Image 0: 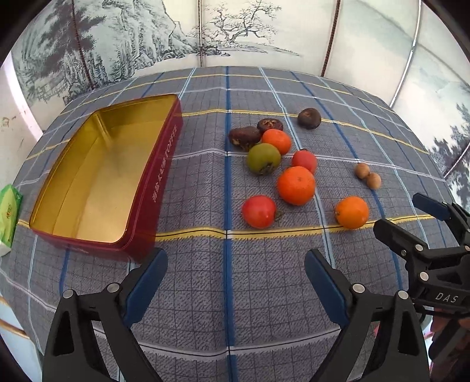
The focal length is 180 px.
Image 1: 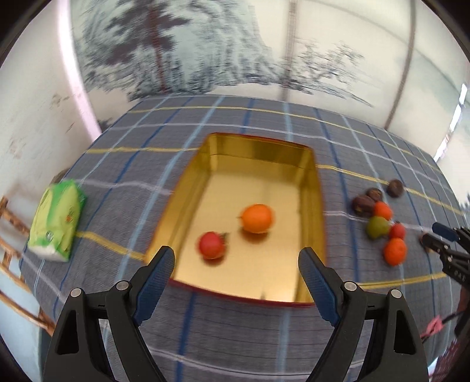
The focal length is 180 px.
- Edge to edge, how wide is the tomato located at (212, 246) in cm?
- about 3.1 cm
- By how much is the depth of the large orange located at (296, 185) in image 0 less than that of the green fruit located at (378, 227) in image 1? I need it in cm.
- 2.9 cm
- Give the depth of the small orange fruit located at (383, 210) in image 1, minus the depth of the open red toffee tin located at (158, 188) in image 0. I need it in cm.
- 3.6 cm
